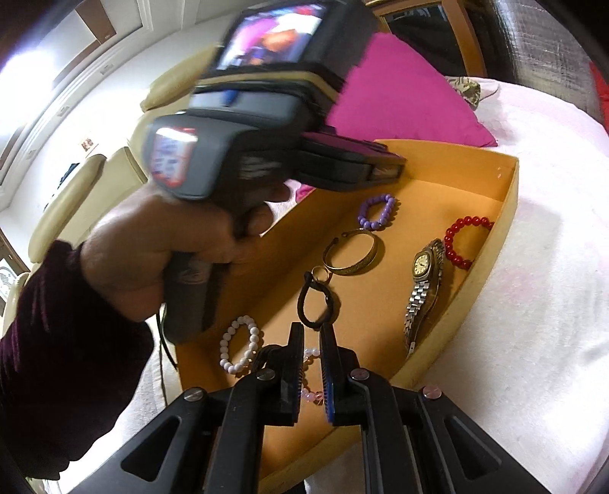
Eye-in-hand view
- nearer the camera, the point at (x=423, y=358) or the point at (x=345, y=252): the point at (x=423, y=358)
- viewer distance to the point at (x=209, y=380): 21.1 centimeters
- depth reading for the point at (x=225, y=119): 7.0 centimeters
